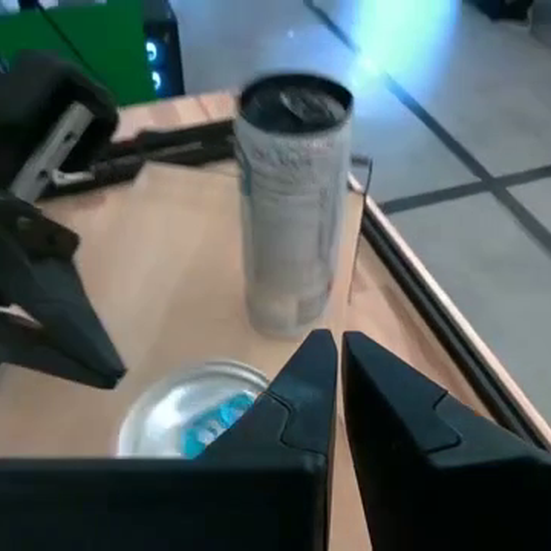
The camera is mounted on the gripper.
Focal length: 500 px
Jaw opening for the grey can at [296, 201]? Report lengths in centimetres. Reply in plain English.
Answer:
That'd be about 5.2 centimetres.
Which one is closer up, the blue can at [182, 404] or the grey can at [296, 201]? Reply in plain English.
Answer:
The blue can, it seems.
